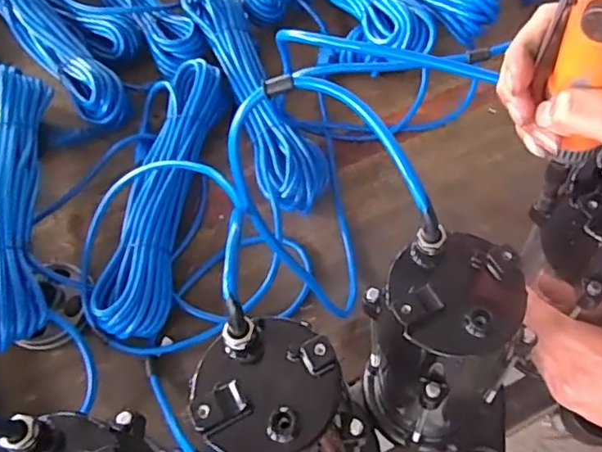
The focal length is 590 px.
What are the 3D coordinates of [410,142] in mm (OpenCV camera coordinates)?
(134, -101, 705)

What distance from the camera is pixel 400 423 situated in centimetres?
50.9

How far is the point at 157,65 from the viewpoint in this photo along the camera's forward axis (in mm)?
778

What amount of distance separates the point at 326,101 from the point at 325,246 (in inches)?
7.49

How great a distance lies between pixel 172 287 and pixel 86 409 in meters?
0.140

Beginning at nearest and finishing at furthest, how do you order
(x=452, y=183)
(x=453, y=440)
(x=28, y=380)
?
(x=453, y=440) → (x=28, y=380) → (x=452, y=183)

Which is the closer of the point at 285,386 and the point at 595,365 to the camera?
the point at 285,386

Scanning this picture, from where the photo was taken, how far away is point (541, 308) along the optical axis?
0.436 m

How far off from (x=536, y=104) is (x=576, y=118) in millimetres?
36

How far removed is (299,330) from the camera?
0.353 metres

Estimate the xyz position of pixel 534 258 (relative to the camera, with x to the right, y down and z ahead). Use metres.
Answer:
(0.195, 0.027, 0.477)

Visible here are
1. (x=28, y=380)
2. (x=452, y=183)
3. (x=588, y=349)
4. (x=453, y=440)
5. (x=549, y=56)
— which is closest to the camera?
(x=549, y=56)

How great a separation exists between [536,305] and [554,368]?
0.060m

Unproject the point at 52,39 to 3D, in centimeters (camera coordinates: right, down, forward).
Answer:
(-31.5, -23.8, 77.4)

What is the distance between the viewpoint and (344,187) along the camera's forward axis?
0.680 metres

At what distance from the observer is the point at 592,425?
18.46 inches

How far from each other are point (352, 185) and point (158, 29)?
0.346 metres

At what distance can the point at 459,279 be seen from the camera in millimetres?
355

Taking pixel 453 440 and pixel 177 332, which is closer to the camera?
pixel 453 440

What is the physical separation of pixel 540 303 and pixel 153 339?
0.367 m

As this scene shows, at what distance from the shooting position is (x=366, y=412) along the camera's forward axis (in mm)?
530

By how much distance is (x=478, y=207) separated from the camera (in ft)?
2.146

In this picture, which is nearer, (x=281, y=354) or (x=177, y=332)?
(x=281, y=354)
